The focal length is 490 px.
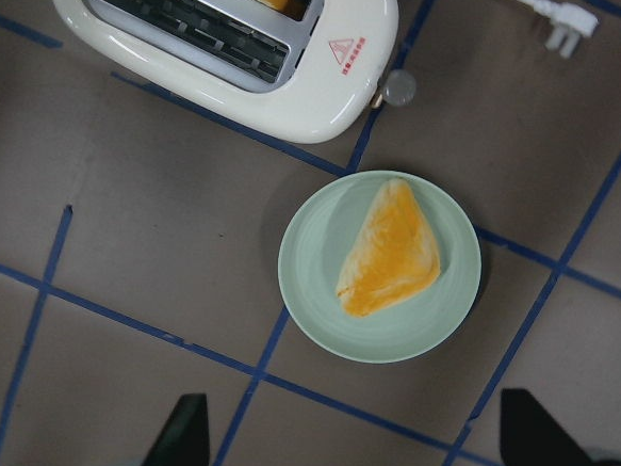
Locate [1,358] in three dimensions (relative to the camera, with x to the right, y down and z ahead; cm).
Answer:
(-34.1, 13.9, 54.9)

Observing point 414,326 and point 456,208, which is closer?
point 456,208

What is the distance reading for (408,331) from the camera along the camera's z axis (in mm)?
509

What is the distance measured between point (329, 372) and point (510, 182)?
272 mm

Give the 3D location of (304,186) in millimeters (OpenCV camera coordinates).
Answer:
(-6, -47, 488)

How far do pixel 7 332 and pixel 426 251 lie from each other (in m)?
0.454

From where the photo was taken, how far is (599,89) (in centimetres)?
45.3

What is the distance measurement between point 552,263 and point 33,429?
0.598 m

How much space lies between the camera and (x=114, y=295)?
52.5cm

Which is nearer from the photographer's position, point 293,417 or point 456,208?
point 456,208

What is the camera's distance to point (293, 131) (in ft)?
1.069

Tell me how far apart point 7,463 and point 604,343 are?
0.683 m

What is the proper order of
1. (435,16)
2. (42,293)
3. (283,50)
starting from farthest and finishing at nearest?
(42,293)
(435,16)
(283,50)

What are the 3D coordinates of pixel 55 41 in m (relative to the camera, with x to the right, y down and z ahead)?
(-0.242, -0.182, 0.465)

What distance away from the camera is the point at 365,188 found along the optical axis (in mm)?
478

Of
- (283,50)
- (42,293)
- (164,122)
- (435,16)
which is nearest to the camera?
(283,50)

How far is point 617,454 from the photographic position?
54.6 centimetres

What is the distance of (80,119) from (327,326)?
0.321 meters

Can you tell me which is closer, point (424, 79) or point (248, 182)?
point (424, 79)

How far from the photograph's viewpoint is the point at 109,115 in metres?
0.480

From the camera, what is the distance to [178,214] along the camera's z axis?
501 mm

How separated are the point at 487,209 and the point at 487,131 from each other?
0.076 m

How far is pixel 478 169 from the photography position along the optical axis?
0.476m
